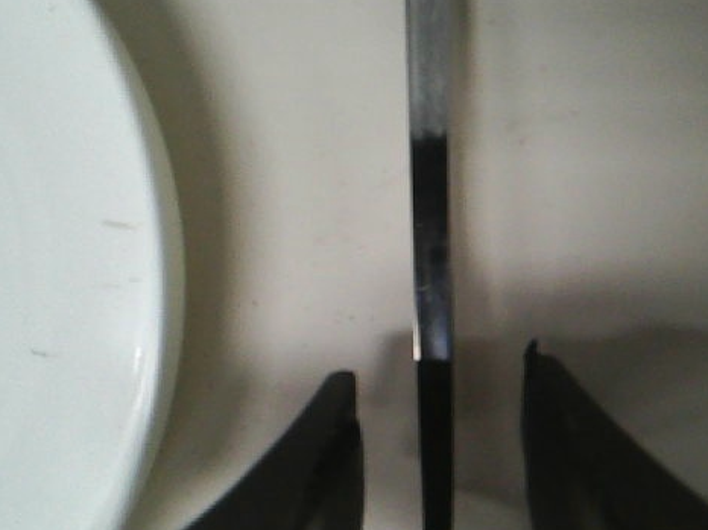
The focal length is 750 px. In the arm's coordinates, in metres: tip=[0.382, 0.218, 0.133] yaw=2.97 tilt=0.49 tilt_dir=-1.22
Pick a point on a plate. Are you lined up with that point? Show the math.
Plate: at (40, 251)
Where the gripper would land: (467, 405)
Gap right in the picture ≈ -0.083 m
Gap up in the picture ≈ 0.028 m
Picture right, in the arm's axes = (cos(yaw), sin(yaw)) = (cos(2.97), sin(2.97)) = (-0.985, 0.171)
Picture up, in the arm's axes = (-sin(yaw), cos(yaw)) = (-0.171, -0.985)
Move = gap right · picture right + gap up · picture up = -0.083 · (-0.985, 0.171) + 0.028 · (-0.171, -0.985) = (0.077, -0.042) m
Goal = tip + move = (0.382, 0.218) + (0.077, -0.042) = (0.459, 0.176) m
Distance to move = √(0.077² + (-0.042)²) = 0.088 m
Lined up (within 0.02 m)? 0.088 ≥ 0.02, so no
